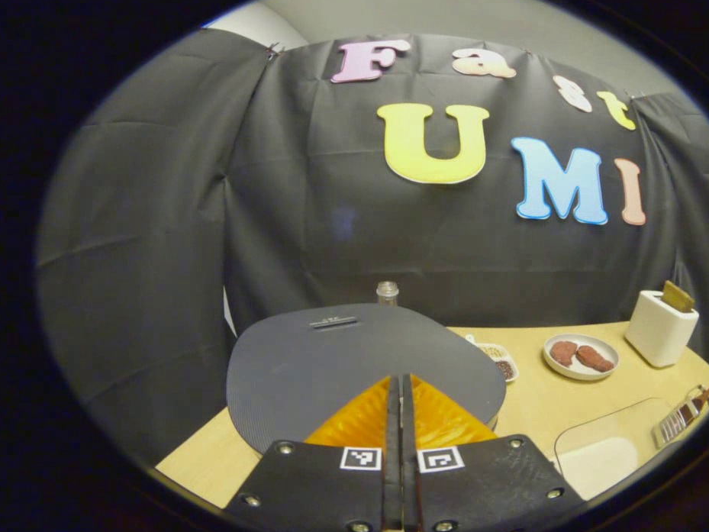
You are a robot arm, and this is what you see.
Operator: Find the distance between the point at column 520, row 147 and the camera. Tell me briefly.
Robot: The distance from the camera to the point at column 520, row 147 is 0.541 m.
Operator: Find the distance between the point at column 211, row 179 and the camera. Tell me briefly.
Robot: The distance from the camera to the point at column 211, row 179 is 0.661 m.
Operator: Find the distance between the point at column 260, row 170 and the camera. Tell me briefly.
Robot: The distance from the camera to the point at column 260, row 170 is 0.702 m.
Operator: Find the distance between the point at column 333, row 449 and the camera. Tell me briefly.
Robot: The distance from the camera to the point at column 333, row 449 is 0.065 m.
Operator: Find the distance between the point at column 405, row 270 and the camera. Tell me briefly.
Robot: The distance from the camera to the point at column 405, row 270 is 0.691 m.
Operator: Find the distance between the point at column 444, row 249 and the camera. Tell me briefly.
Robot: The distance from the camera to the point at column 444, row 249 is 0.655 m.
